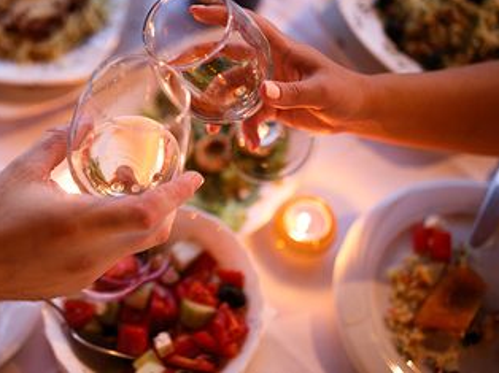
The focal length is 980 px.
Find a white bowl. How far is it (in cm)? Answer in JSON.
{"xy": [224, 257], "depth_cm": 93.7}
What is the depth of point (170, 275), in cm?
93.7
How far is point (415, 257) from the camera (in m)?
0.96
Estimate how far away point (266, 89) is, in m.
0.84
